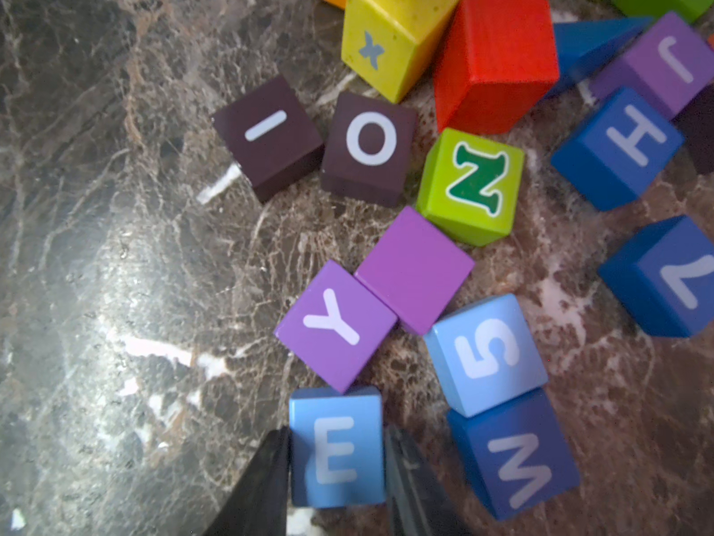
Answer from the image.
Aim at the dark maroon block seen at x=367, y=155 image vertical direction = up
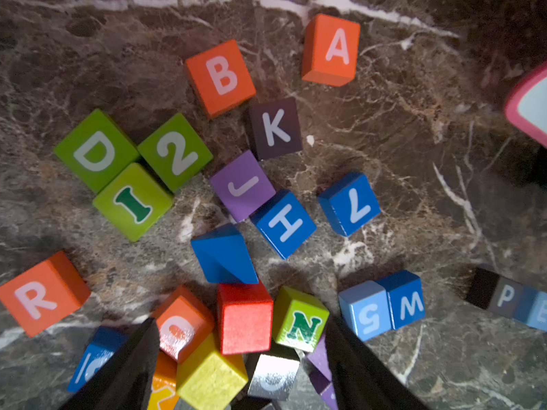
Aim at the orange cube seen at x=332, y=33 image vertical direction = up
